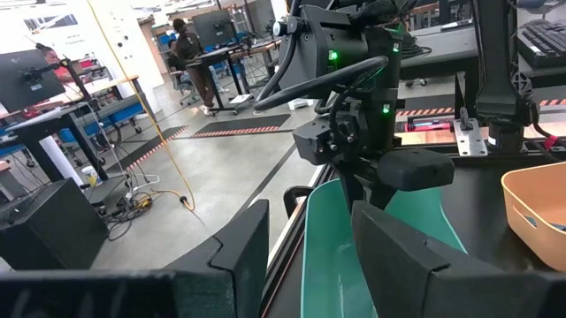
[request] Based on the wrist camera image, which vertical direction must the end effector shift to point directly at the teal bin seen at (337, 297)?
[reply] down
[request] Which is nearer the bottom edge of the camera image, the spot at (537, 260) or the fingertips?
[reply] the spot at (537, 260)
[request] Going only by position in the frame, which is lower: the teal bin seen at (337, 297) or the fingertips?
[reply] the teal bin seen at (337, 297)
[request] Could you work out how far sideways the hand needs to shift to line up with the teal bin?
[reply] right 6.1 centimetres
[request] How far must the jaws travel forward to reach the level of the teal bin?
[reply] 21.1 centimetres
